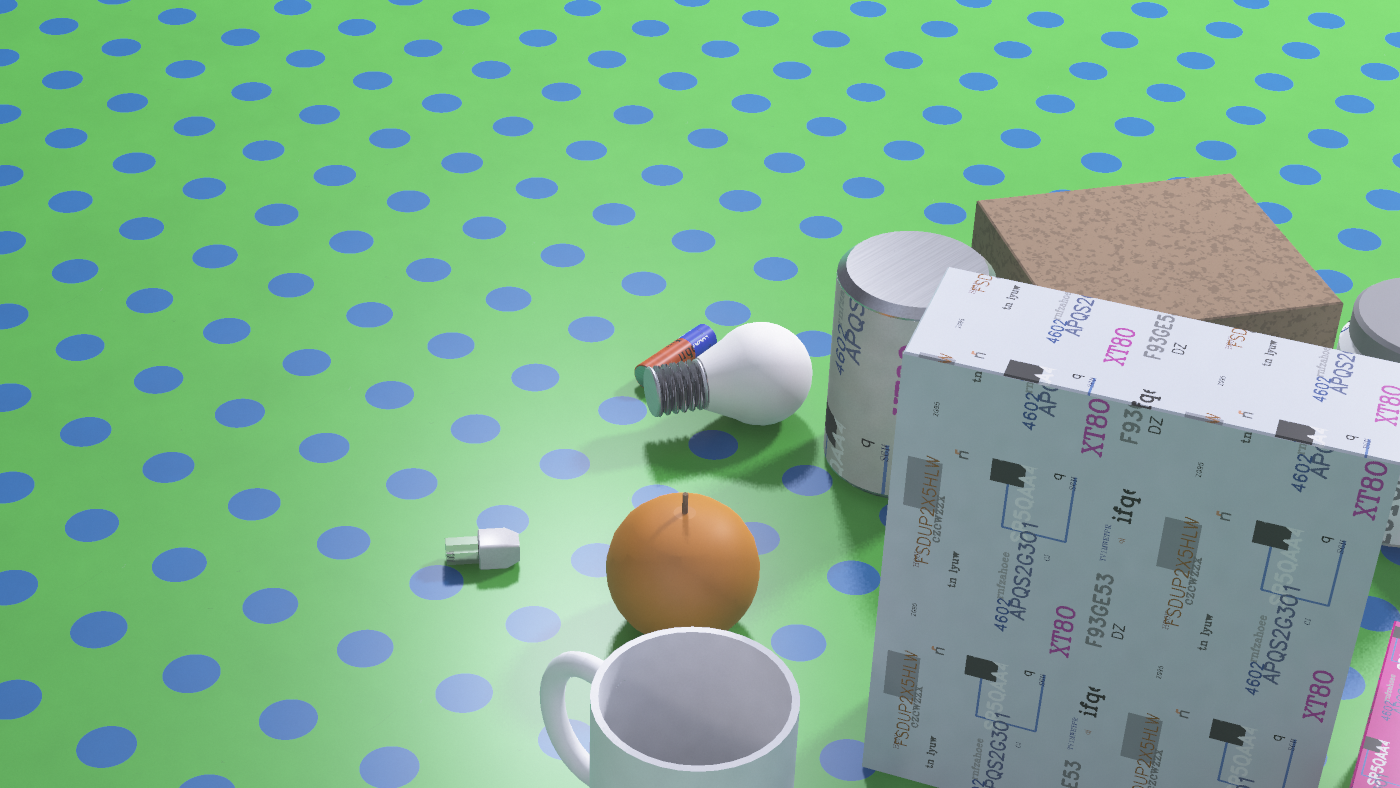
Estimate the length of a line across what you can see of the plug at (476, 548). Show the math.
Physical span: about 3.3 cm
Edge pixels: (445, 551), (519, 546)
Span in the image = sqrt((519 - 445)^2 + (551 - 546)^2) = 74 px
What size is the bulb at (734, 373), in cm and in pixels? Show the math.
Physical span: about 8.2 cm
Edge pixels: (644, 373), (811, 373)
Span in the image = 811 - 644 = 167 px
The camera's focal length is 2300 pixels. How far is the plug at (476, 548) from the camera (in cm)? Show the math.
Distance from the camera = focal length * physical span / span in the image = 2300 * 3.3 / 74 = 102.6 cm
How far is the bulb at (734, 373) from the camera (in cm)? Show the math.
Distance from the camera = focal length * physical span / span in the image = 2300 * 8.2 / 167 = 112.9 cm
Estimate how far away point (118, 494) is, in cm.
108.3
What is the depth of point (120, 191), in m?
1.308
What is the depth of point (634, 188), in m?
1.328
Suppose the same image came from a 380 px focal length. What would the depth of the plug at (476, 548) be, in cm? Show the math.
Distance from the camera = focal length * physical span / span in the image = 380 * 3.3 / 74 = 16.9 cm
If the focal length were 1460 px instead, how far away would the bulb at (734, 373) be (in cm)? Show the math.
Distance from the camera = focal length * physical span / span in the image = 1460 * 8.2 / 167 = 71.7 cm
